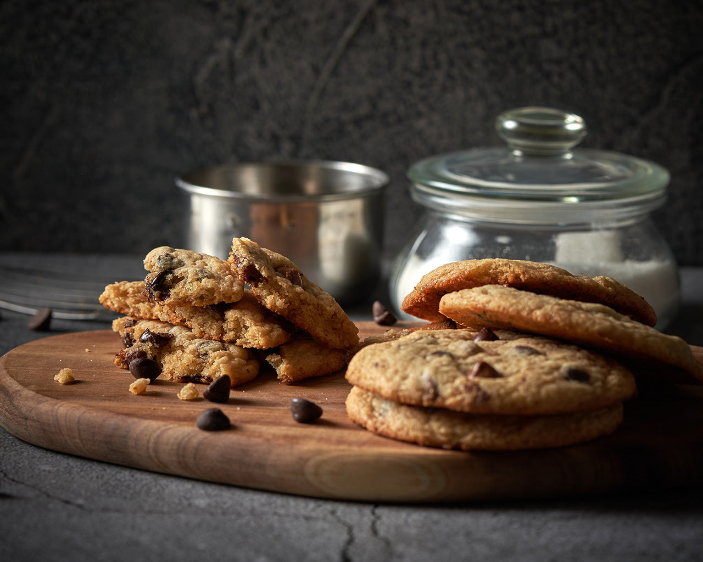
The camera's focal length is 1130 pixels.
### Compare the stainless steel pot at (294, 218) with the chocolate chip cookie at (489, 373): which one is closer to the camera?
the chocolate chip cookie

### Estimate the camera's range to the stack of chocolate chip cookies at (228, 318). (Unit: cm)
37.0 cm

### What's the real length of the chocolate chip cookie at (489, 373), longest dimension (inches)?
3.2 in

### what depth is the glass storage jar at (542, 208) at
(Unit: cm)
43.0 cm

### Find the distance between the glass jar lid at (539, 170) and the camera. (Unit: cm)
45.1 cm

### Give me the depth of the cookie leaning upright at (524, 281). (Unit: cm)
35.0 cm

